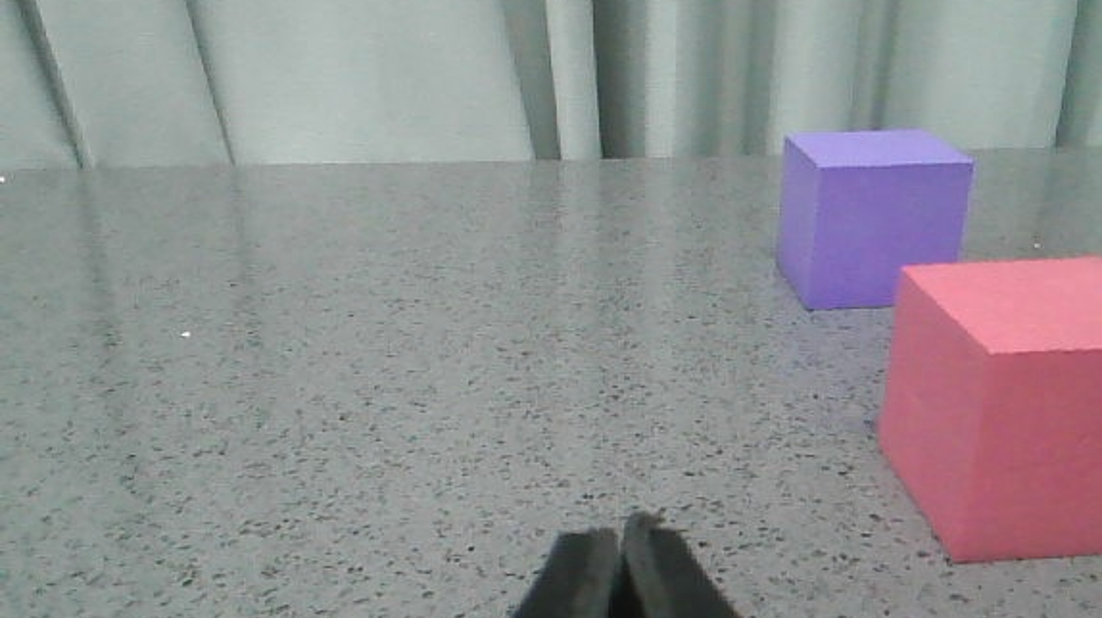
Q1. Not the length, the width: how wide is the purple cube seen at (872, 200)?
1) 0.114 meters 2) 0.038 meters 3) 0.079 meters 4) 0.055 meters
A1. 3

